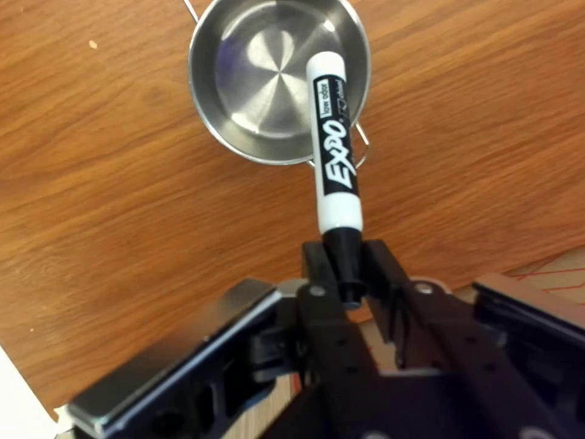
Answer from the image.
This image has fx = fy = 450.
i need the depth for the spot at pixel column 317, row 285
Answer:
132 mm.
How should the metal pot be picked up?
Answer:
Grip it by its rim or a wire handle and keep it level.
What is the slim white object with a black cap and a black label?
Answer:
A dry-erase marker.
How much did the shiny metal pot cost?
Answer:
Can't tell from the photo.
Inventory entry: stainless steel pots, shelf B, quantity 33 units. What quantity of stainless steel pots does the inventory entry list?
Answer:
33 units.
